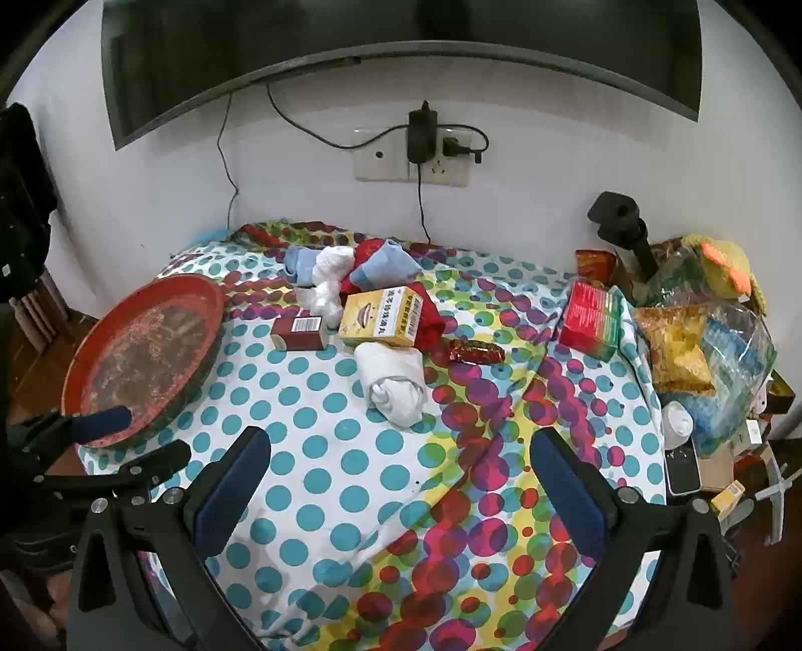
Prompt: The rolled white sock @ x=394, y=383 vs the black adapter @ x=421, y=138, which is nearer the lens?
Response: The rolled white sock sits closer.

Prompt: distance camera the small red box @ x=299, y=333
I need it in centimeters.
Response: Roughly 33.0 cm.

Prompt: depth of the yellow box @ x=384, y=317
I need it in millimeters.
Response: About 293 mm from the camera.

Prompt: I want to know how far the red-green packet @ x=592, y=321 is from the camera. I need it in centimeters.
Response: Maybe 32.2 cm.

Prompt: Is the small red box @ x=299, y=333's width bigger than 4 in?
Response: no

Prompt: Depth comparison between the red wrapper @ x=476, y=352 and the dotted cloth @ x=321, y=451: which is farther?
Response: The red wrapper sits farther back.

